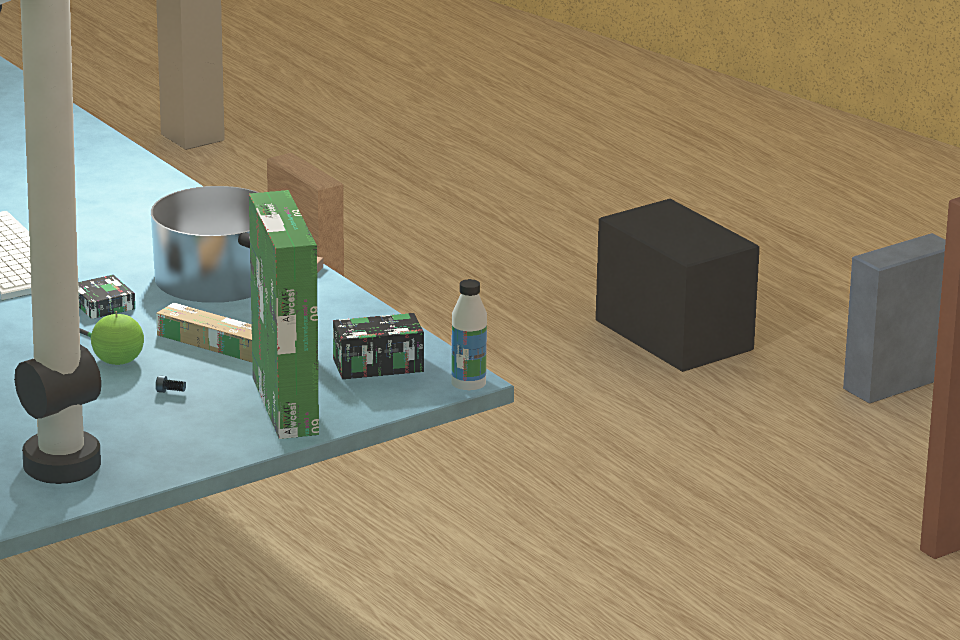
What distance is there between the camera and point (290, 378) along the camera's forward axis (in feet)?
14.420

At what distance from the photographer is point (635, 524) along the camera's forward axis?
5835mm

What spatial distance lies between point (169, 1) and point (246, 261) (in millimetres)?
2645

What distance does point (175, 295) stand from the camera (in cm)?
486.2

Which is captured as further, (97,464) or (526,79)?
(526,79)

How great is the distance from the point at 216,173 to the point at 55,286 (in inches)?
125.14

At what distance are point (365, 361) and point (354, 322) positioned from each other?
67mm

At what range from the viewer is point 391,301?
6719 mm

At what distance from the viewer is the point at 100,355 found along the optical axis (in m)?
4.617

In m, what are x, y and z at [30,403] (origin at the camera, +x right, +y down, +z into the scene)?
(-0.619, 0.115, 4.276)

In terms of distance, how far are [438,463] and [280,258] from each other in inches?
70.19

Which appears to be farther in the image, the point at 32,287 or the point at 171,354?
the point at 171,354

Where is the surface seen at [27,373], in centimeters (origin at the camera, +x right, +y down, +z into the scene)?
(-62.1, 7.3, 425.9)

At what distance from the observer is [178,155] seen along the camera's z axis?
7455 mm

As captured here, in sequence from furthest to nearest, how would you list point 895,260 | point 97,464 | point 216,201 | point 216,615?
1. point 895,260
2. point 216,615
3. point 216,201
4. point 97,464

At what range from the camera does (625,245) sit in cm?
647.9

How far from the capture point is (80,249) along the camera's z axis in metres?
5.024
